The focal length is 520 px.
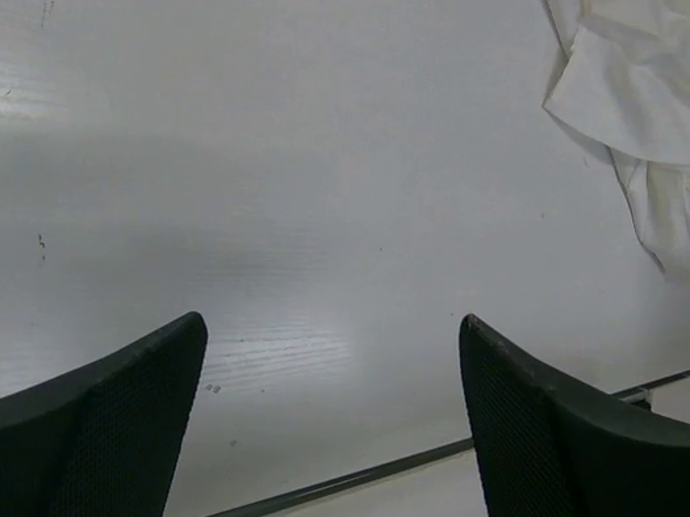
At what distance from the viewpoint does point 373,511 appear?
14.99 inches

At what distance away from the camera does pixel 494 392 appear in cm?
11.1

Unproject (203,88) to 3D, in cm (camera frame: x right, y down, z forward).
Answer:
(-7.2, -8.6, 26.3)

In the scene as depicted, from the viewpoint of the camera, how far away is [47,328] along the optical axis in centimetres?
24.3

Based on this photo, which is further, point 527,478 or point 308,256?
point 308,256

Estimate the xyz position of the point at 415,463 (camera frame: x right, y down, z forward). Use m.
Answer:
(0.056, 0.162, 0.404)

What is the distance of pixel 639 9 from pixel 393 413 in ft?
1.215

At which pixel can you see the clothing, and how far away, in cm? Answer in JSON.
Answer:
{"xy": [678, 75], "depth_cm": 41.4}

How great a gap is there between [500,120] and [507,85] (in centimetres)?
2.6

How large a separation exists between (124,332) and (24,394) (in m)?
0.184

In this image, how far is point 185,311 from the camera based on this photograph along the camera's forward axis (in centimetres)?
27.9

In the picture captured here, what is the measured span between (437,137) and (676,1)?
0.236 m

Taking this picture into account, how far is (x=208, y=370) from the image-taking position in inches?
11.52

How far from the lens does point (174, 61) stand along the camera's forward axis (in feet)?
0.831

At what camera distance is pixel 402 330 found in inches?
14.62

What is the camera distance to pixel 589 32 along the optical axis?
41.7 centimetres

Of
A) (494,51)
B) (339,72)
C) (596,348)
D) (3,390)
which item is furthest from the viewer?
(596,348)

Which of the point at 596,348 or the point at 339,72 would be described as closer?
the point at 339,72
